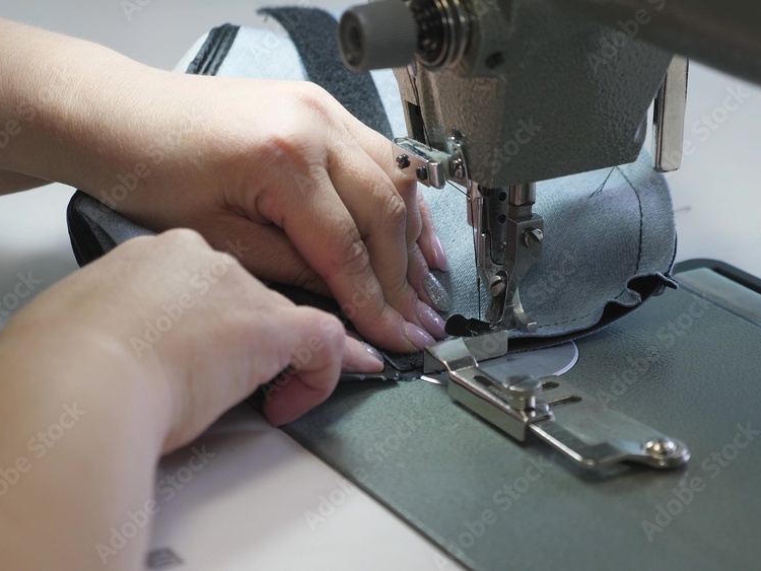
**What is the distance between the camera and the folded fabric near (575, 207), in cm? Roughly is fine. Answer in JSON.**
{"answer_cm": 51}

